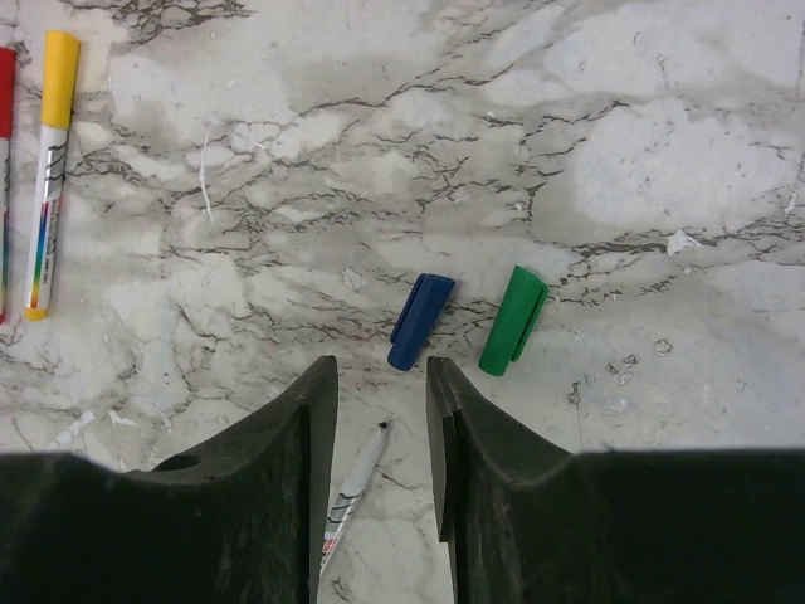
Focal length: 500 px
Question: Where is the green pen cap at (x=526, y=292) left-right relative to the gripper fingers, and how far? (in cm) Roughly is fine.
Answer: right: 5

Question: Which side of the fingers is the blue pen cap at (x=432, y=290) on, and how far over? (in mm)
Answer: right: 18

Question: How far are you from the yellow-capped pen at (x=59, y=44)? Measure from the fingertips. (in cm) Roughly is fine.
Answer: 21

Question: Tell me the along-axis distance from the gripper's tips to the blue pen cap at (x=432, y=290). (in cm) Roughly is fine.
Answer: 4

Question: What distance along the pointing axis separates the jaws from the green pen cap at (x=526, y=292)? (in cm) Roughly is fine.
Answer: 3

